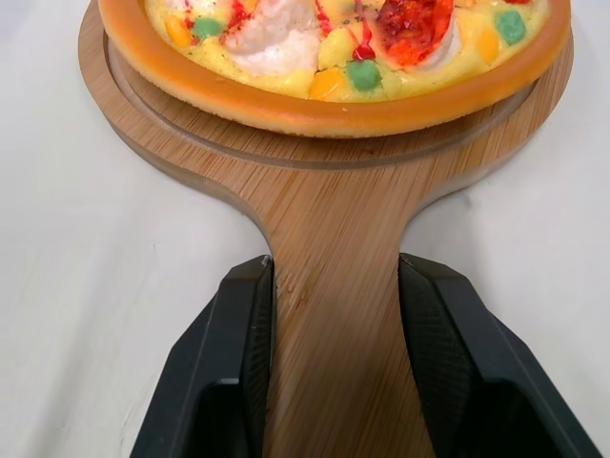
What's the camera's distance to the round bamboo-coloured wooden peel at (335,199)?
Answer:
4.1 in.
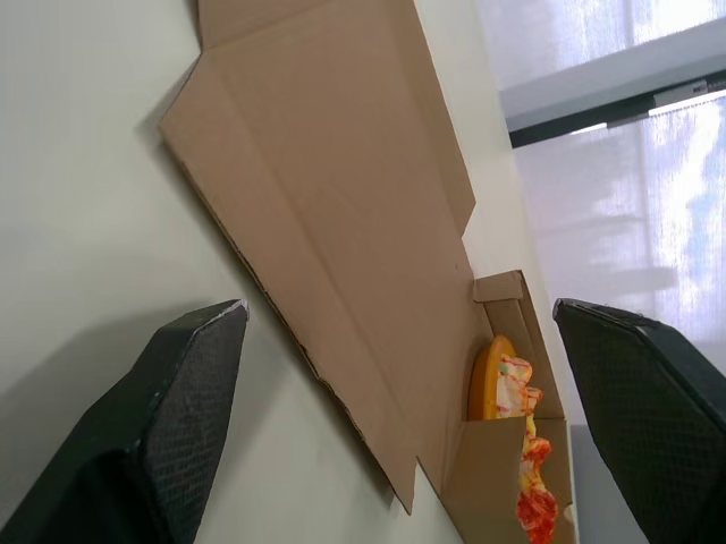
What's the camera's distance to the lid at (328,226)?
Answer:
6.1 in.
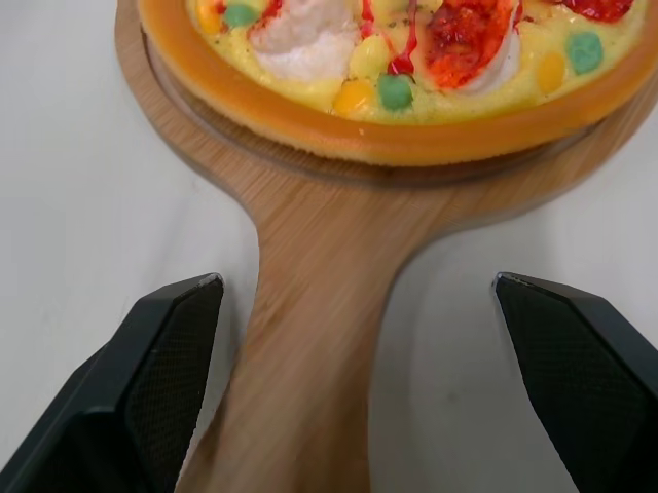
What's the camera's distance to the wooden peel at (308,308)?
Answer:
3.7 in.
